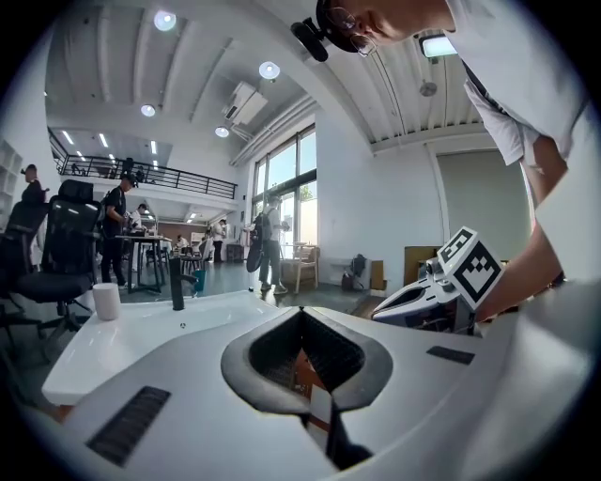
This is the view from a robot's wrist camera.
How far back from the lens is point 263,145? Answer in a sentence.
The picture puts point 263,145 at a depth of 5.60 m.

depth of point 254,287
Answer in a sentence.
In this image, the depth of point 254,287 is roughly 2.53 m.

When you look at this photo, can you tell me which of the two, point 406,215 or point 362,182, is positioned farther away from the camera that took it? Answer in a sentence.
Of point 406,215 and point 362,182, the more remote from the camera is point 362,182.

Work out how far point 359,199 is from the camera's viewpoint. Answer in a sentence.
In camera coordinates, point 359,199 has a depth of 2.88 m.

